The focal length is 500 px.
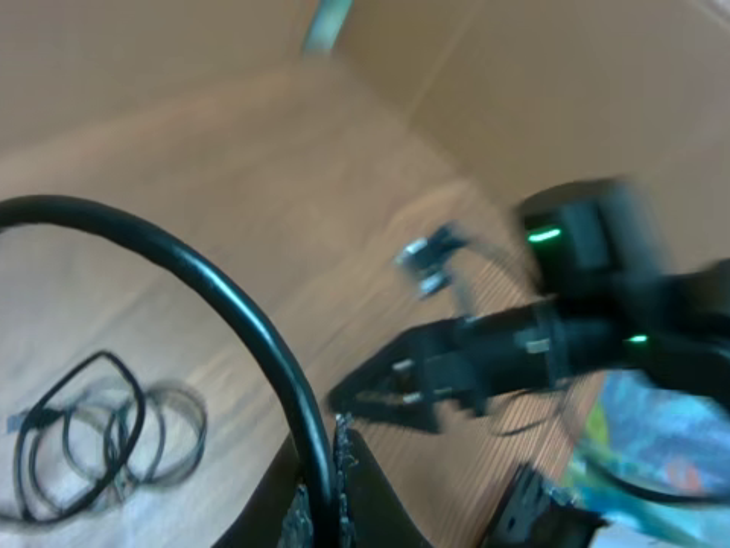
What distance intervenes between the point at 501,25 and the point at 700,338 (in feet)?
2.228

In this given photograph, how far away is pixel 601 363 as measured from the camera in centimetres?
32.9

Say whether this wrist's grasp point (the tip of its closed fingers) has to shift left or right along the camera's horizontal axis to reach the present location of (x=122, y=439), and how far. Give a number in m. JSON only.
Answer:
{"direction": "left", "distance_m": 0.236}

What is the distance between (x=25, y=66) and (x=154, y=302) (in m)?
0.302

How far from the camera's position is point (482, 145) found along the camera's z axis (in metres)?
0.922

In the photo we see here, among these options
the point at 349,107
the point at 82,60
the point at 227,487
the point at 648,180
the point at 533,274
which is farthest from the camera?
the point at 349,107

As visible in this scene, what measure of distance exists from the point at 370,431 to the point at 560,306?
34.2 cm

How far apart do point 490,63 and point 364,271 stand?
1.382 ft

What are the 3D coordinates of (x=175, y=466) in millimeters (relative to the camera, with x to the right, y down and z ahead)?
(-192, 195, 488)

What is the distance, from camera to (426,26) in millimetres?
868

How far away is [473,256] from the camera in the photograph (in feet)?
2.815

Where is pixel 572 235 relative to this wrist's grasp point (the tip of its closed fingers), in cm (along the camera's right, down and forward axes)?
(13.3, -5.7, 21.4)

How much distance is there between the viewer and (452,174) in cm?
95.6

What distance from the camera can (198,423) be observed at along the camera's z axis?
1.705 feet

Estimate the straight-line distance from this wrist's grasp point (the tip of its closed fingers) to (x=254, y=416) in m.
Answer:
0.487

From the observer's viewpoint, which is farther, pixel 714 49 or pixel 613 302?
pixel 714 49

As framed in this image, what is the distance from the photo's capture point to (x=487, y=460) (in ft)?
2.155

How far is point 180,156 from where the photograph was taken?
2.290ft

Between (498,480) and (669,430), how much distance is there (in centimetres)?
54.4

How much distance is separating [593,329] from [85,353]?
48.0cm

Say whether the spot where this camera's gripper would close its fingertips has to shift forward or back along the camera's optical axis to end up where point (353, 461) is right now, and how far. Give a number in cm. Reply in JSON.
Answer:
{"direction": "back", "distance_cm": 2.0}

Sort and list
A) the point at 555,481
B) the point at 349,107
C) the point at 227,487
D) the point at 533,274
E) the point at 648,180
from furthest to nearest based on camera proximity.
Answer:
1. the point at 349,107
2. the point at 648,180
3. the point at 555,481
4. the point at 227,487
5. the point at 533,274

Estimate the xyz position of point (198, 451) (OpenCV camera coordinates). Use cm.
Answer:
(-17.4, 18.6, 50.5)

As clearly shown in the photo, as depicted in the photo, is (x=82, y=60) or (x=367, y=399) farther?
(x=82, y=60)

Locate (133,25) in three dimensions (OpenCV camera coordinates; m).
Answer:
(-0.294, -0.316, 0.604)

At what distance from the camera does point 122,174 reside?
0.640m

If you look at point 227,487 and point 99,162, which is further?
point 99,162
